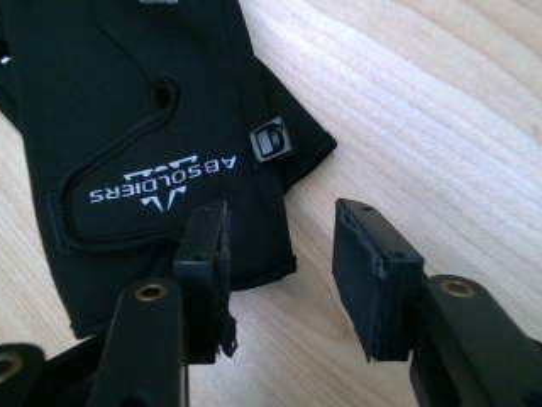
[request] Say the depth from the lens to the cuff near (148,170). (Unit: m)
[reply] 0.139 m or so.
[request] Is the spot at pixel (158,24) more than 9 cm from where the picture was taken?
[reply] Yes.
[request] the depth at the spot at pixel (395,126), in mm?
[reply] About 147 mm from the camera.
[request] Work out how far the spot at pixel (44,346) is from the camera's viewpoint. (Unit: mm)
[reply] That's 148 mm.
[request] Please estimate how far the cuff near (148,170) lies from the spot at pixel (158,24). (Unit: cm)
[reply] Somewhere around 6.3 cm.
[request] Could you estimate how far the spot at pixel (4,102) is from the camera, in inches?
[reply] Estimated at 6.4 in.
